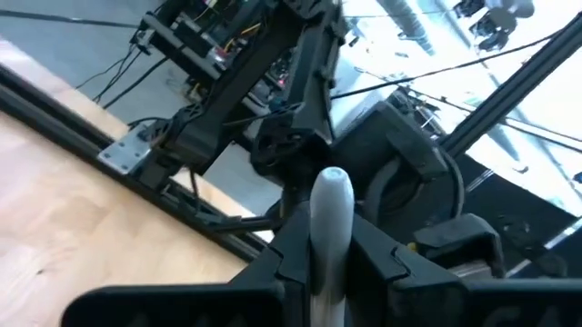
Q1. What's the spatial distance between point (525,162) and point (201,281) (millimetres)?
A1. 3719mm

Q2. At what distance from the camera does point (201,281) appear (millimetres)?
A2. 429mm

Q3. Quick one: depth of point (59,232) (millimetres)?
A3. 331mm

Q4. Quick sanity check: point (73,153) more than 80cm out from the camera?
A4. no

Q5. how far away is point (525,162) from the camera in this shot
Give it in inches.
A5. 121.5in

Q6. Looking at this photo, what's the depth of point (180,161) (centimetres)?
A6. 47.8cm

